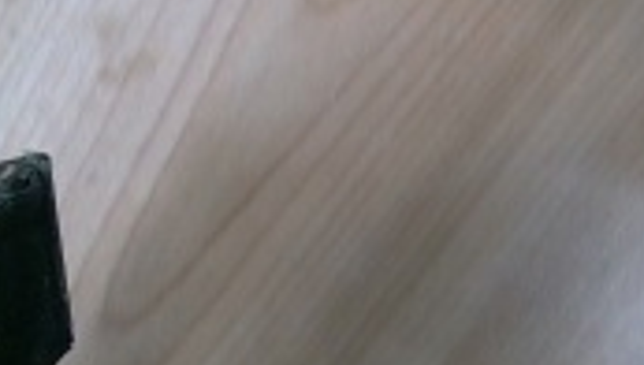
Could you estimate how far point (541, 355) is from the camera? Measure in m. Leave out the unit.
0.126
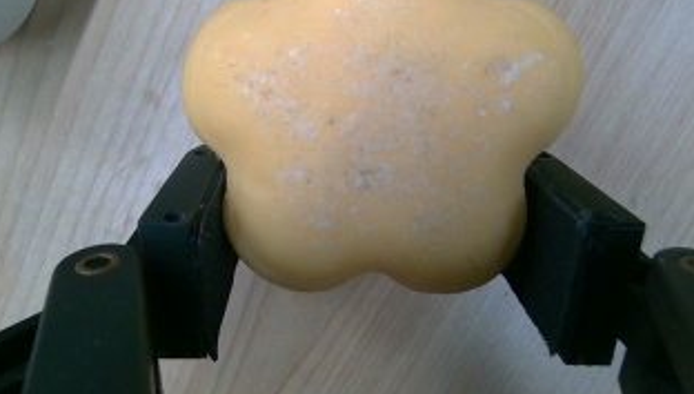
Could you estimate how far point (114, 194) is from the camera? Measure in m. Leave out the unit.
0.125
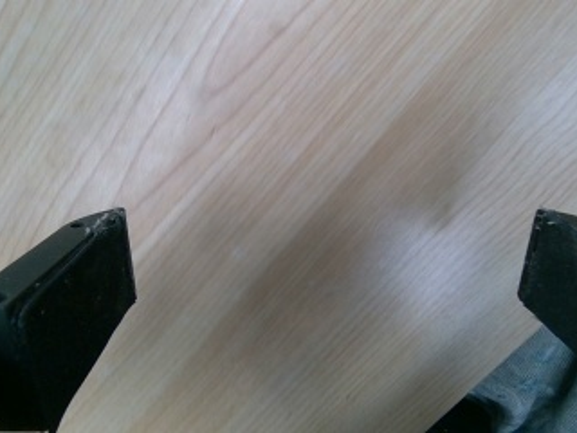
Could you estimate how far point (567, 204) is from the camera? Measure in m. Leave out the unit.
0.117
